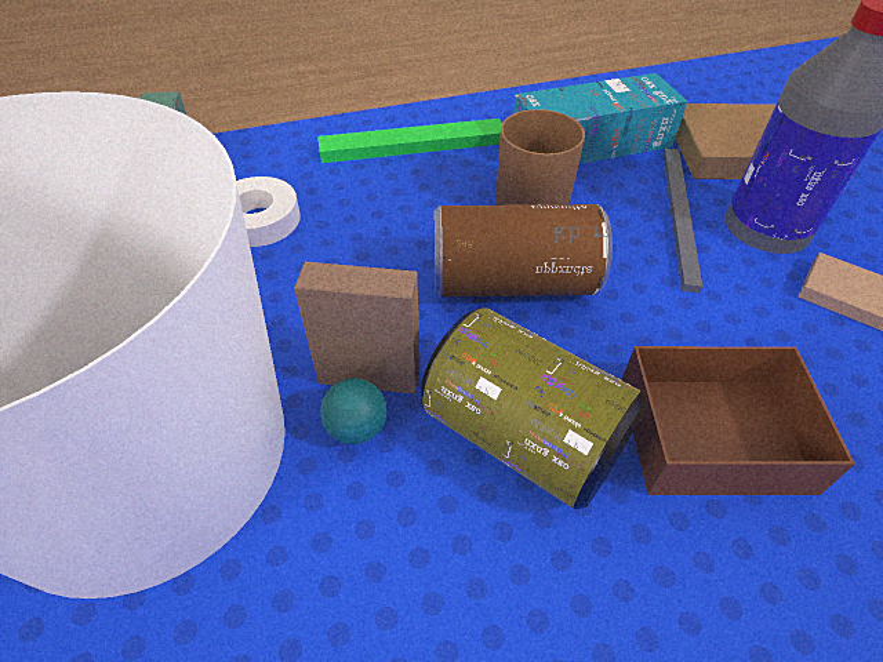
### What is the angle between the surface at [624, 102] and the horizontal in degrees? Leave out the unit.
1

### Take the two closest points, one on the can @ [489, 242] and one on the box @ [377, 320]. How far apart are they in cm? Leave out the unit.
5

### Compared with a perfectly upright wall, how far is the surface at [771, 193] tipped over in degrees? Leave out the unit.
0

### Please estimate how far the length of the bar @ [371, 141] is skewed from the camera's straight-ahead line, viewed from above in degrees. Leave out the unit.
78

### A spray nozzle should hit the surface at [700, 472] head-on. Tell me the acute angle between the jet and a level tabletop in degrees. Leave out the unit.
0

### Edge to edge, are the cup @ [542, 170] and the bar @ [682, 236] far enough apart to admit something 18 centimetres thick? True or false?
False

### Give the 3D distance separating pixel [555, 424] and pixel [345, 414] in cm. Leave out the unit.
12

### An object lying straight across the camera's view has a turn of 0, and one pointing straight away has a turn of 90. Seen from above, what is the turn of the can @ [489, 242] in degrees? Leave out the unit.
1

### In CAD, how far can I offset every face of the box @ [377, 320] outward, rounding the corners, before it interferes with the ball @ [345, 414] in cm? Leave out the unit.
1

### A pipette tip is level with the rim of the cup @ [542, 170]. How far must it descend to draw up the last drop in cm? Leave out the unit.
6

